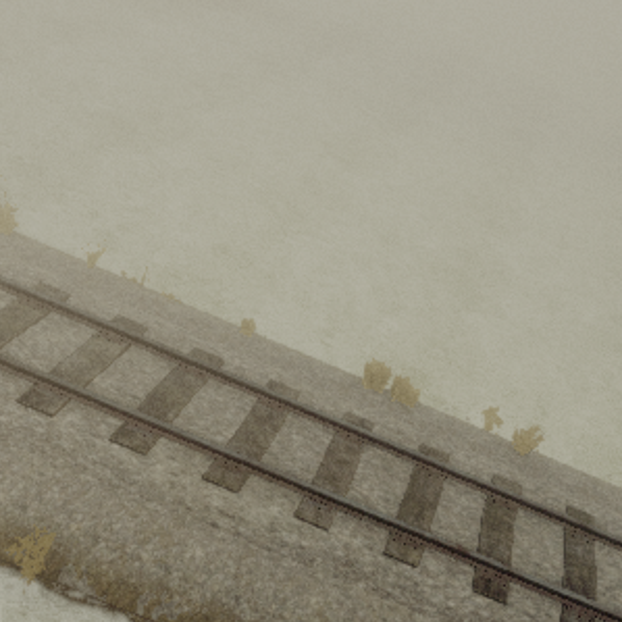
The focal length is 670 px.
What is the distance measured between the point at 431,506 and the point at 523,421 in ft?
17.6

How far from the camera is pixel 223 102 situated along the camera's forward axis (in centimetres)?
2403

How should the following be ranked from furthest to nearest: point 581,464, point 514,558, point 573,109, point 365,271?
1. point 573,109
2. point 365,271
3. point 581,464
4. point 514,558

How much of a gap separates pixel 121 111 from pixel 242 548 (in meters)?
15.7

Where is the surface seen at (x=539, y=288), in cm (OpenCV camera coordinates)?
(722, -70, 2007)

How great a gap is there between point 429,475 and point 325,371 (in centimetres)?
305

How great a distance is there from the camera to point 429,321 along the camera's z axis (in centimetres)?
1700

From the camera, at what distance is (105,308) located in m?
12.4

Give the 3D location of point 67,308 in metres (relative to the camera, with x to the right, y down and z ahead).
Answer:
(-3.83, 0.04, 11.85)

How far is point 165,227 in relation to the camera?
56.7ft

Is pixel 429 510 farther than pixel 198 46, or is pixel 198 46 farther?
pixel 198 46

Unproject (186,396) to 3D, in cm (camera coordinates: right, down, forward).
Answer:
(-188, 140, 1102)

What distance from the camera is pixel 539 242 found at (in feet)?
74.5

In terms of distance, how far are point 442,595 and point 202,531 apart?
3462mm

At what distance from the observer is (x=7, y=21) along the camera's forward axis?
23837 mm

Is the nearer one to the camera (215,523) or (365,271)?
(215,523)

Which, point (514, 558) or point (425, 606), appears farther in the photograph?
point (514, 558)

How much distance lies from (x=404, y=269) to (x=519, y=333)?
12.1 feet

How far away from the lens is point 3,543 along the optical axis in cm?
907

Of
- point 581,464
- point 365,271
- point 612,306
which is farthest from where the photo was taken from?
point 612,306

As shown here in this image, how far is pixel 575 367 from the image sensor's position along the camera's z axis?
55.6ft

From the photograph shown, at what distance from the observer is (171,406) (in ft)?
35.4

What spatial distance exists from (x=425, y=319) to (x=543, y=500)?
6.94 m
